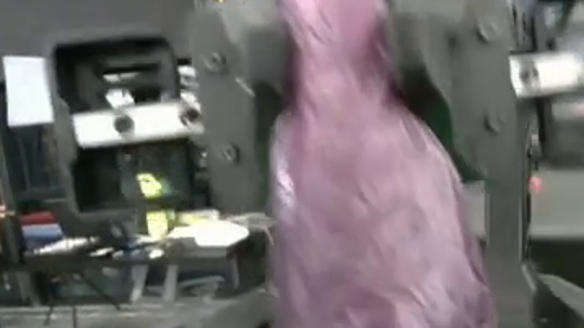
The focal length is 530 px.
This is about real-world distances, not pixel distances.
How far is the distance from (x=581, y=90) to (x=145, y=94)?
13.8 cm

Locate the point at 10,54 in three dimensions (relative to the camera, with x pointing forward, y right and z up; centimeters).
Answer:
(347.0, -164.8, 64.3)

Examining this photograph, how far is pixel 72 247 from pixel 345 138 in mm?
2147

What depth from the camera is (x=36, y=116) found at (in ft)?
10.120

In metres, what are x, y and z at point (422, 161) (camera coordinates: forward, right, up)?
(0.082, 0.021, 0.000)

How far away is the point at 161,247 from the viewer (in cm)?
197.1

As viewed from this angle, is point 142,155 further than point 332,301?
Yes

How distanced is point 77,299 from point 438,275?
389.3cm

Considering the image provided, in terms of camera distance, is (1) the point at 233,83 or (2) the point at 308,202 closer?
(2) the point at 308,202

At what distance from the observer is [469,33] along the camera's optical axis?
137 millimetres

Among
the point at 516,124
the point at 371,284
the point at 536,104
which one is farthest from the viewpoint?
the point at 536,104

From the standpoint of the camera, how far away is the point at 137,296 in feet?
9.121

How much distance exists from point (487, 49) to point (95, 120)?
0.385 ft

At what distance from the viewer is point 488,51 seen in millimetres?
138

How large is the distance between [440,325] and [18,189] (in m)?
4.018

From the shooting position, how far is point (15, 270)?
2020 mm

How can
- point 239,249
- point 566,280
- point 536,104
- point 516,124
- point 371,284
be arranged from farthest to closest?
point 239,249 → point 566,280 → point 536,104 → point 516,124 → point 371,284

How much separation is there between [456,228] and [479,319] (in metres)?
0.014

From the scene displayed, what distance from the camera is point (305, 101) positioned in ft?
0.288

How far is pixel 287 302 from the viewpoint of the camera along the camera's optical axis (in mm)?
79

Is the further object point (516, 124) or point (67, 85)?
point (67, 85)

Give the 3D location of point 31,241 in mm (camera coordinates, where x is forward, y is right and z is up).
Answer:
(2213, -1004, -308)

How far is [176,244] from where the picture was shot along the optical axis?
199.2cm
